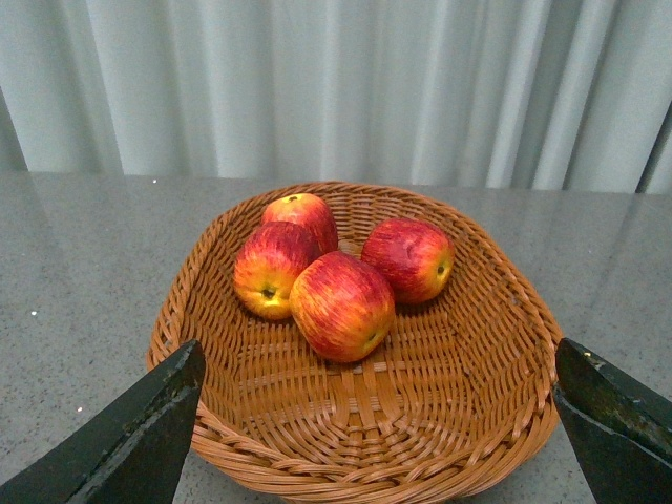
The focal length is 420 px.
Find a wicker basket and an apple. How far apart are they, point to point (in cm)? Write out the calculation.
Wicker basket: pixel (431, 420), depth ~ 25.0 cm
Apple: pixel (341, 301), depth ~ 25.9 cm
Offset across the image ~ 8.8 cm
Depth offset = 25.9 - 25.0 = 0.9 cm
Straight-line distance = sqrt(offset across the image**2 + depth offset**2) = sqrt(8.8**2 + 0.9**2) = 8.8 cm
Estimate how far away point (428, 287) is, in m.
0.322
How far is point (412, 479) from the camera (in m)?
0.163
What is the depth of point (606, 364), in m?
0.086
